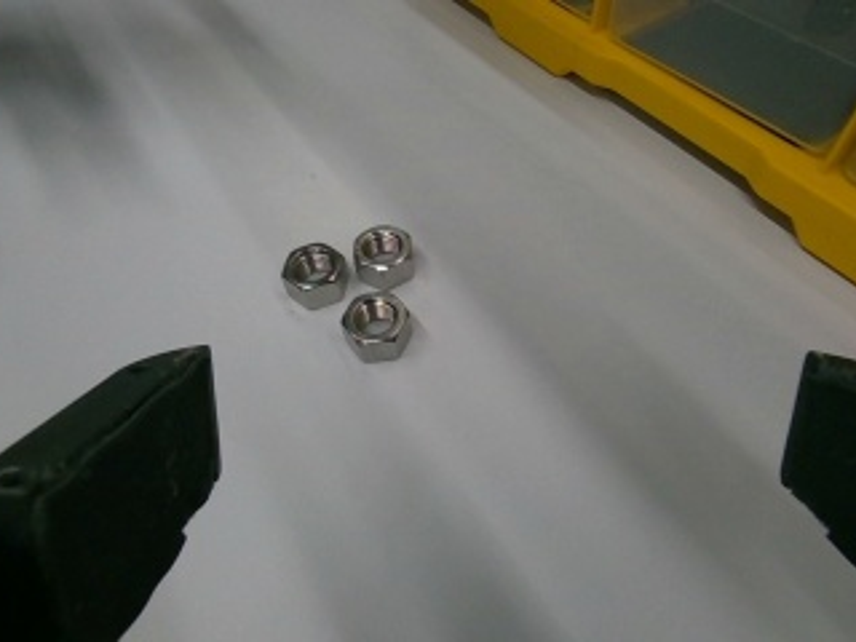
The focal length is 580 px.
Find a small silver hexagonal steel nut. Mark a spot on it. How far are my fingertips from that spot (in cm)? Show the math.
Where the fingertips would meet: pixel (486, 354), depth ≈ 11.2 cm
Small silver hexagonal steel nut: pixel (375, 316), depth ≈ 20.6 cm
Forward = object depth - fingertip depth = 20.6 - 11.2 = 9.4 cm
Right of the fingertips ≈ -3.2 cm
Down from the fingertips ≈ -0.8 cm
Straight-line distance = sqrt(forward^2 + right^2 + down^2) = sqrt(9.4^2 + (-3.2)^2 + (-0.8)^2) = 10.0 cm
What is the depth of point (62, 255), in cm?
23.3
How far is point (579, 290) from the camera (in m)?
0.213
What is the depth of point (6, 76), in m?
0.310
